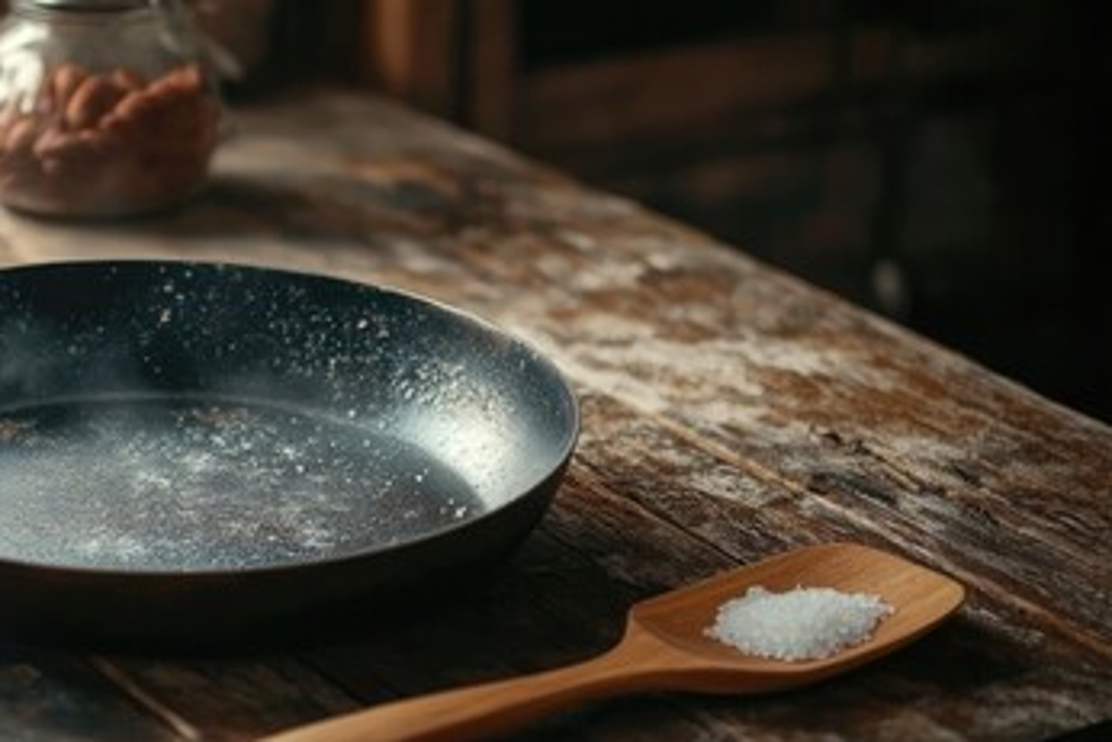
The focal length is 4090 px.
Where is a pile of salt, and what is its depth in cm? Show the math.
Location: (798, 621)
Endpoints: (708, 631), (891, 611)
Apparent span = √((891 - 708)² + (631 - 611)²) = 184 px
Actual span ≈ 5.8 cm
Distance from the camera = focal length × actual span / apparent span = 4090 × 5.8 / 184 = 128.9 cm
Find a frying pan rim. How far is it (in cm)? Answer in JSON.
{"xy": [171, 573], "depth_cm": 124.2}
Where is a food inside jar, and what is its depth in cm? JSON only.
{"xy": [101, 142], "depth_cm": 169.7}
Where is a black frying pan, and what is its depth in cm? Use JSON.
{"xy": [117, 438], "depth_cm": 145.3}
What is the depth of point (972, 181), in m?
2.322
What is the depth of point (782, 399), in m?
1.528
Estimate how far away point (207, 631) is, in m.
1.272
